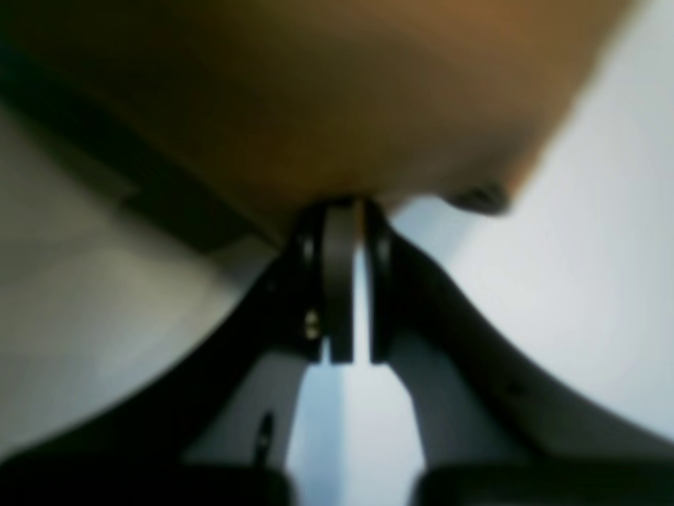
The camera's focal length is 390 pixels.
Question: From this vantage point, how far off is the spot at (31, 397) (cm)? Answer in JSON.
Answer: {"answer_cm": 12.7}

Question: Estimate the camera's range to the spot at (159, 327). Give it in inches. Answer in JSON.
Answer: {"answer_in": 5.3}

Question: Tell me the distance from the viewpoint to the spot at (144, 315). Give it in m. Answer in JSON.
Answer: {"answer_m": 0.132}

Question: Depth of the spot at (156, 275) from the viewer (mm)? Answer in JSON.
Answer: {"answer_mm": 131}

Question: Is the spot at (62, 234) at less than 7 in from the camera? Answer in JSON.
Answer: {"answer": true}

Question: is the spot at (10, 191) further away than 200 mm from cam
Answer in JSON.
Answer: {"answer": false}

